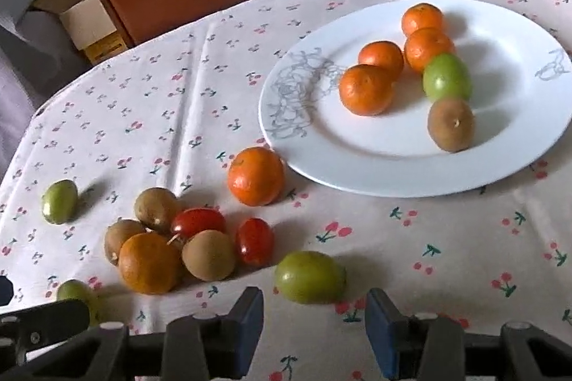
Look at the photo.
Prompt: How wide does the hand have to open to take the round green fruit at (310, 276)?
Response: Approx. 1.2 in.

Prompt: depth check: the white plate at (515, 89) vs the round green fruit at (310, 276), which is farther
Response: The white plate.

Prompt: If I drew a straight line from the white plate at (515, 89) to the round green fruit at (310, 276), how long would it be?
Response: Approx. 6.6 in.

